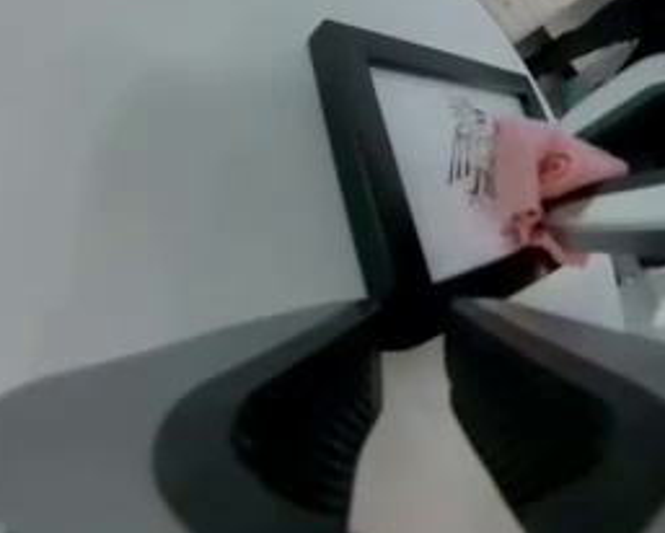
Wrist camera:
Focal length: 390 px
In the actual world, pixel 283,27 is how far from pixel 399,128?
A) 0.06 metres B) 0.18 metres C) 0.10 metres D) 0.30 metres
A
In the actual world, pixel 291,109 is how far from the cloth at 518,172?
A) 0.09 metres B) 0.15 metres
A
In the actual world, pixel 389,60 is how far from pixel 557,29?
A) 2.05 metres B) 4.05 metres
A
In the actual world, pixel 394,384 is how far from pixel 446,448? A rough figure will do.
0.03 metres
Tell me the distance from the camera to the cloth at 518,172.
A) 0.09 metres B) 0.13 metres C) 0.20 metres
B
